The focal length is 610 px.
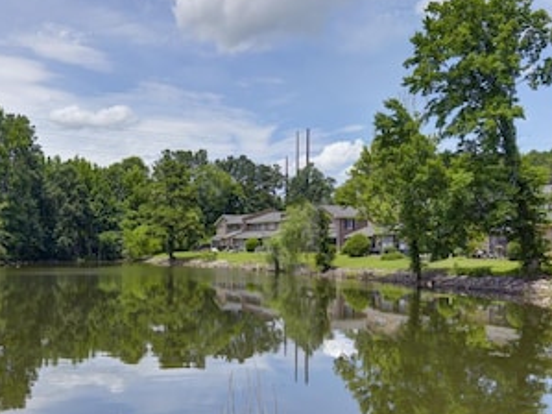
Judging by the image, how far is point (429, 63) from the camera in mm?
34457

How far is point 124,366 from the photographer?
13415 mm

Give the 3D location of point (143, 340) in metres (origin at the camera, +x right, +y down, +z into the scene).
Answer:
(-3.79, 3.83, 16.84)

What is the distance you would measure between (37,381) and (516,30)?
96.4 feet

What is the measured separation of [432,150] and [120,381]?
87.8ft

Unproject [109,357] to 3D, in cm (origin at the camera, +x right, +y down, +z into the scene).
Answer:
(-407, 370, 1433)

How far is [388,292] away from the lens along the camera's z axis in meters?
33.5

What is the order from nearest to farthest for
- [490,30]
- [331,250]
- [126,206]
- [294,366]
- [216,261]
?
[294,366] < [490,30] < [331,250] < [216,261] < [126,206]

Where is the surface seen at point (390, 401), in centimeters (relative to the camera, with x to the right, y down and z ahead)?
(197, 347, 1117)

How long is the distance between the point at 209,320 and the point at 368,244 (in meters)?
36.1

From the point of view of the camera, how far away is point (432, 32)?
3463cm

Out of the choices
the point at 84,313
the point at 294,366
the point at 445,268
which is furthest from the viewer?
the point at 445,268

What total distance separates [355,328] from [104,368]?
9.89 m

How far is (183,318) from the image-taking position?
2187 cm

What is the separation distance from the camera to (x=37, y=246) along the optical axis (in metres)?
66.0

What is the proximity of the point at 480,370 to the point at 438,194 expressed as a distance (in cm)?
2072

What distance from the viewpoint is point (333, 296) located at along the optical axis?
31.3m

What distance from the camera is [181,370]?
1324 centimetres

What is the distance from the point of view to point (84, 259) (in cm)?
7090

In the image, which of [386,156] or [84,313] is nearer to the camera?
[84,313]

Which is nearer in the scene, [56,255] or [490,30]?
[490,30]

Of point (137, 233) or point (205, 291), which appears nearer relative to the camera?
point (205, 291)

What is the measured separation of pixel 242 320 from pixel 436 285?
17.9 meters
